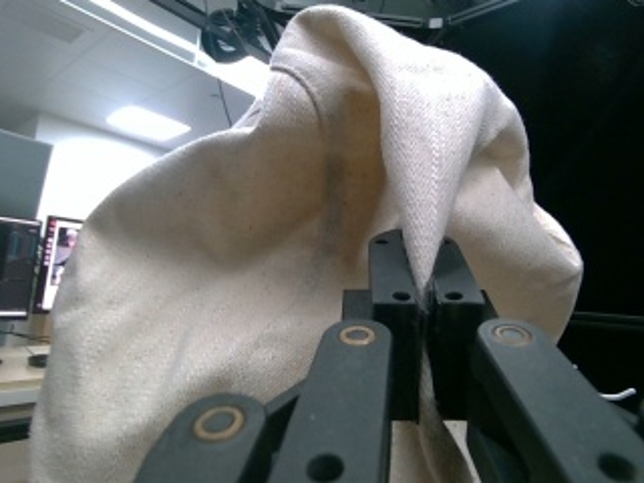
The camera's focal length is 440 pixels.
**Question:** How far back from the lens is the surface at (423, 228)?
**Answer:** It's roughly 0.1 m from the lens.

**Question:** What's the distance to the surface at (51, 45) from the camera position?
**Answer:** Maybe 3.3 m.

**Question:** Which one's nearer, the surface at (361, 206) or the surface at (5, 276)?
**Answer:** That's the surface at (361, 206).

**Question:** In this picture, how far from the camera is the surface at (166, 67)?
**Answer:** The camera is 3.6 m from the surface at (166, 67).

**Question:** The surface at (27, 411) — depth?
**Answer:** Estimated at 1.2 m.

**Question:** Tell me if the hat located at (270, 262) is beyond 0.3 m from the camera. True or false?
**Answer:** false

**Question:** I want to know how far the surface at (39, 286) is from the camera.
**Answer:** The camera is 1.7 m from the surface at (39, 286).

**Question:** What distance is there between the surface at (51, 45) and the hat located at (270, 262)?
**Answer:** Looks like 3.9 m.

